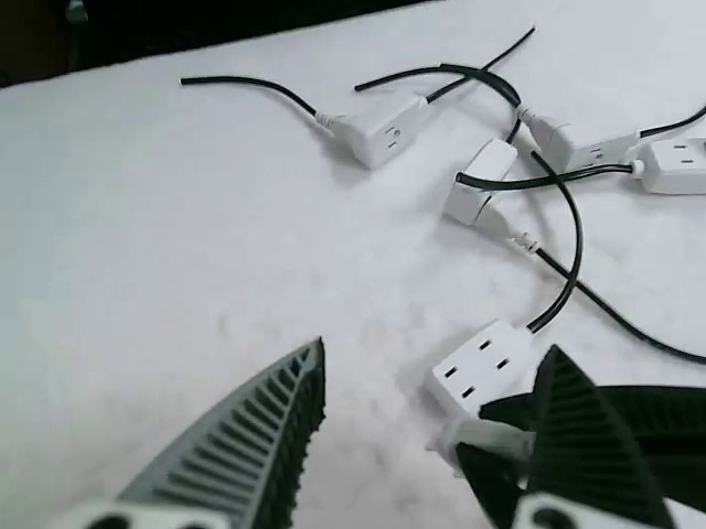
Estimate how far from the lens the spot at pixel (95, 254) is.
27.8 centimetres.
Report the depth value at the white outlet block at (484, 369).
22.8 centimetres.
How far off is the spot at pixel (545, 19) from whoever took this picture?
32.8 centimetres.
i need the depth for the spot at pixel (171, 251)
27.5 centimetres.
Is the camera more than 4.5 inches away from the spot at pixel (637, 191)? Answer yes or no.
Yes.
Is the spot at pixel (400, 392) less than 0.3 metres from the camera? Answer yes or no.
Yes.
